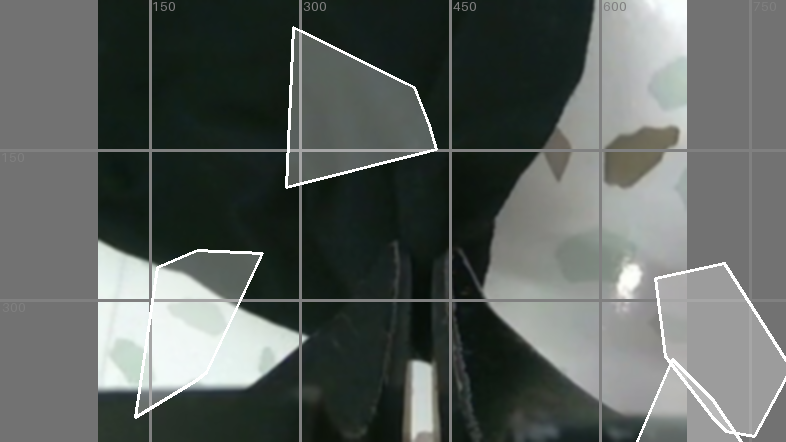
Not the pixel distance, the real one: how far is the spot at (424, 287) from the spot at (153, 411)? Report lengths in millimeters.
108 mm

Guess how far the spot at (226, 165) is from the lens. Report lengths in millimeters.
198 mm

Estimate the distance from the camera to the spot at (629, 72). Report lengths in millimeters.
176 mm

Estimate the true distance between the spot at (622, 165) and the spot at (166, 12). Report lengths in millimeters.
120 mm

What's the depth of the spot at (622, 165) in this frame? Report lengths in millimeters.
182 mm

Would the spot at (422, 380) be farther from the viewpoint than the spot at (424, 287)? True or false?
true

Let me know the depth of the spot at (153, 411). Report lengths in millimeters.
35 mm

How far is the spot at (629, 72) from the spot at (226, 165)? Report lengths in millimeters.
103 mm

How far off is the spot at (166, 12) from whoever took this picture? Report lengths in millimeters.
192 mm

